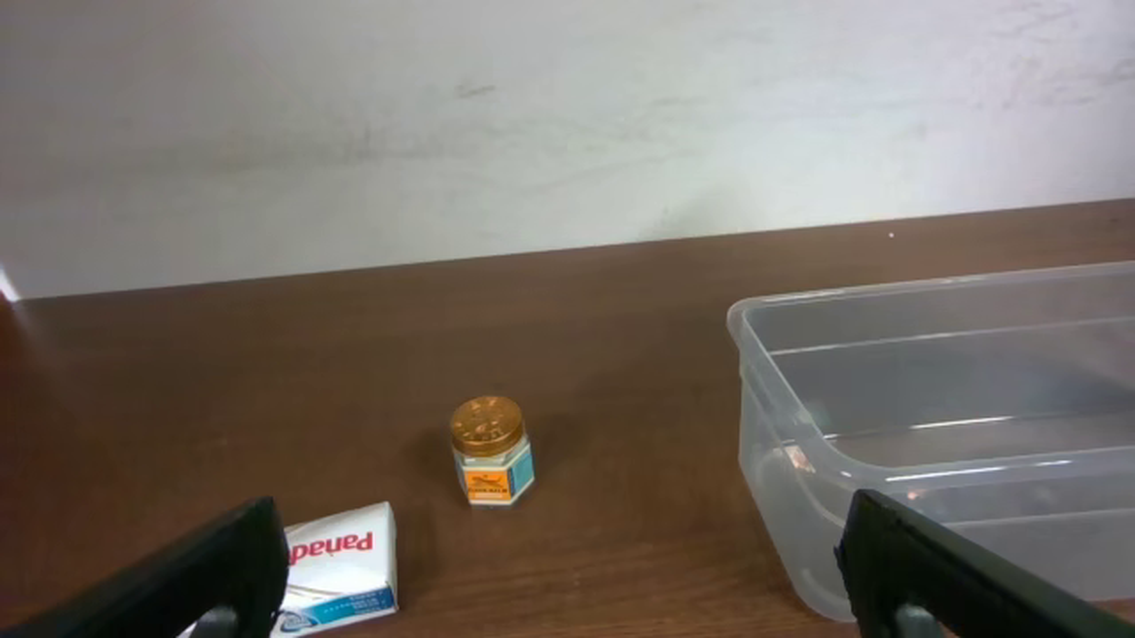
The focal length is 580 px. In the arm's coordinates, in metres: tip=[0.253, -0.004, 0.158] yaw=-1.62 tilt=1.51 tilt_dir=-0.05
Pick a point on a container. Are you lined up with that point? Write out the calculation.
Container: at (940, 390)
Where the gripper would land, going straight down: below the picture
Error right in the picture ≈ 0.205 m
Error up in the picture ≈ 0.197 m
Picture right, in the arm's axes = (cos(yaw), sin(yaw)) = (cos(-1.62), sin(-1.62)) = (-0.049, -0.999)
Picture up, in the arm's axes = (-sin(yaw), cos(yaw)) = (0.999, -0.049)
Move = error right × picture right + error up × picture up = 0.205 × (-0.049, -0.999) + 0.197 × (0.999, -0.049) = (0.187, -0.214) m
New position = tip + move = (0.253, -0.004) + (0.187, -0.214) = (0.440, -0.218) m
Distance to move = √(0.187² + (-0.214)²) = 0.284 m
Lined up (within 0.02 m)? 0.284 ≥ 0.02, so no
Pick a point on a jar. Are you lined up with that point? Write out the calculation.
Jar: at (486, 424)
Where the gripper would land, going straight down: below the picture
Error right in the picture ≈ -0.049 m
Error up in the picture ≈ 0.167 m
Picture right, in the arm's axes = (cos(yaw), sin(yaw)) = (cos(-1.62), sin(-1.62)) = (-0.049, -0.999)
Picture up, in the arm's axes = (-sin(yaw), cos(yaw)) = (0.999, -0.049)
Move = error right × picture right + error up × picture up = -0.049 × (-0.049, -0.999) + 0.167 × (0.999, -0.049) = (0.169, 0.041) m
New position = tip + move = (0.253, -0.004) + (0.169, 0.041) = (0.422, 0.037) m
Distance to move = √(0.169² + 0.041²) = 0.174 m
Lined up (within 0.02 m)? 0.174 ≥ 0.02, so no
